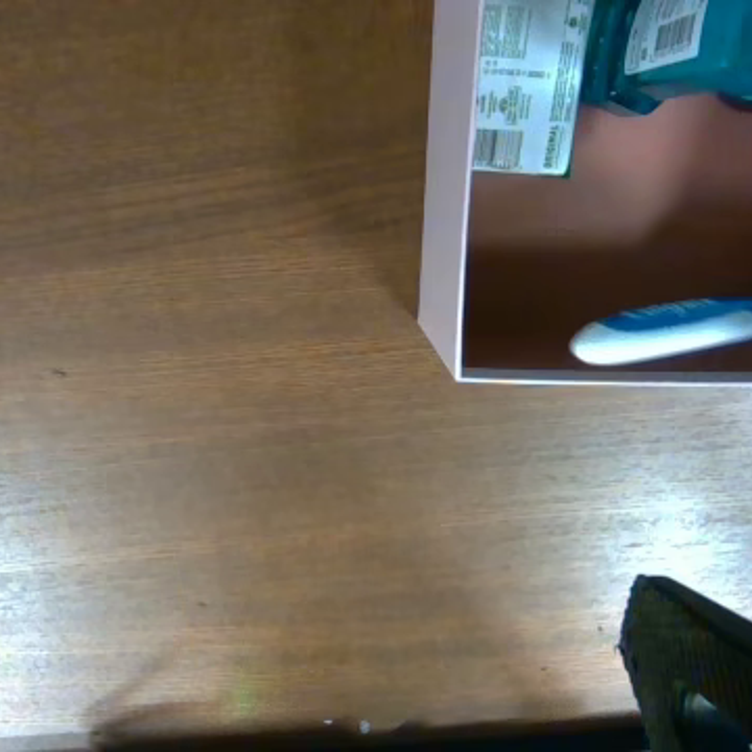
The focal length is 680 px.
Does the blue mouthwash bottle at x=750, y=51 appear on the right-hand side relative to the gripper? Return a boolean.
true
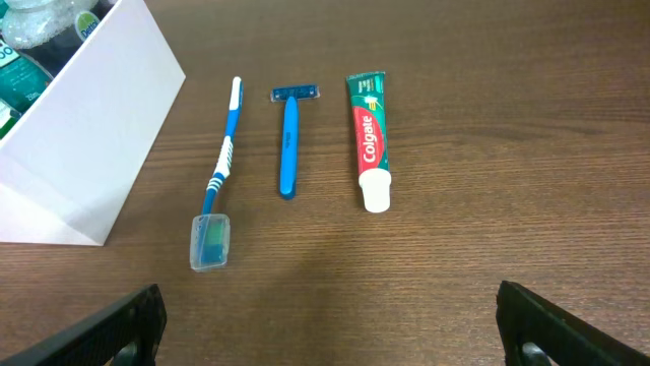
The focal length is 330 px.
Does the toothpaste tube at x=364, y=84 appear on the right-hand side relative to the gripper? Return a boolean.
true
